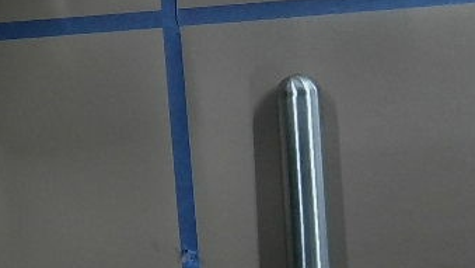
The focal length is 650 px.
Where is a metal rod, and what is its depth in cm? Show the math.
Position in the image: (299, 98)
Opposite edges: (290, 241), (326, 239)
Apparent size = sqrt((326 - 290)^2 + (241 - 239)^2) = 36 px
Real size: about 1.9 cm
Distance from the camera = focal length * real size / apparent size = 650 * 1.9 / 36 = 34.3 cm
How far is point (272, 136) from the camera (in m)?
0.366
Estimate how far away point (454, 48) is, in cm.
36.8
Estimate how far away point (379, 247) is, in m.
0.367
